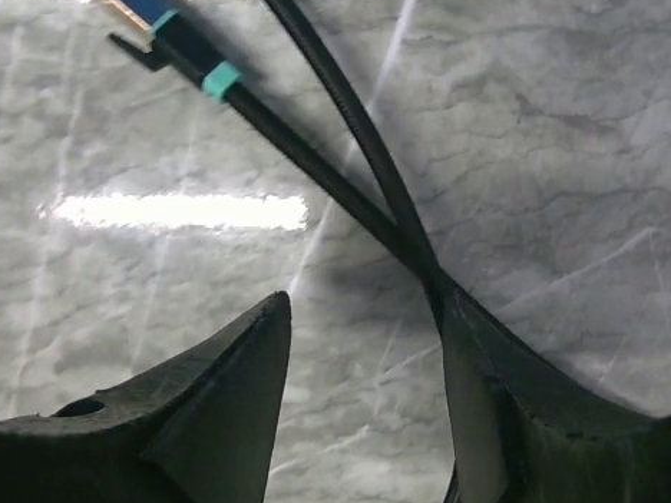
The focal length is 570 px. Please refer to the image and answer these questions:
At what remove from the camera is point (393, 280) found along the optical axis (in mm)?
165

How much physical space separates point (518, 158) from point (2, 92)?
0.143 m

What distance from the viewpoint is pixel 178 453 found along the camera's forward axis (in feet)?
0.242

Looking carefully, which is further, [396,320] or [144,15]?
[396,320]

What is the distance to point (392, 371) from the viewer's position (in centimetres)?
17.7

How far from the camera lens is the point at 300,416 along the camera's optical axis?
188 millimetres

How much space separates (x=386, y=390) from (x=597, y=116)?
4.02 inches

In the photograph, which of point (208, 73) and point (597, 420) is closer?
point (597, 420)

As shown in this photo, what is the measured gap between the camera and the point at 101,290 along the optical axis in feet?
0.595

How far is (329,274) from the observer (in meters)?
0.167

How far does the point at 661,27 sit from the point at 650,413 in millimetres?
114

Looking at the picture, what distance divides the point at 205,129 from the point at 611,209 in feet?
0.370

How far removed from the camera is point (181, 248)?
172 mm

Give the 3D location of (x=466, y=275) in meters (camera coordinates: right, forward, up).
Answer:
(0.038, 0.161, -0.007)

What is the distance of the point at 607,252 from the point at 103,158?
0.474ft

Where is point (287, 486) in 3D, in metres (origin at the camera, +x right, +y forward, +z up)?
(-0.016, 0.200, -0.082)

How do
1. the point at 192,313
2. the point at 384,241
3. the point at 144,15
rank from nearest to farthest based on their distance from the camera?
the point at 144,15 < the point at 384,241 < the point at 192,313

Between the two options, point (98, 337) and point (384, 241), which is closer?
point (384, 241)

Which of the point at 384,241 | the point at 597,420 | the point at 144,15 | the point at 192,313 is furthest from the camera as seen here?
the point at 192,313

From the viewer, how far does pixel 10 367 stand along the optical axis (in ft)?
0.651

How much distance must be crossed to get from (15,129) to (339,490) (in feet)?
0.500

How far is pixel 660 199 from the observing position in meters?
0.144

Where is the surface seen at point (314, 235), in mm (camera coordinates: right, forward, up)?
(-6, 163, 5)
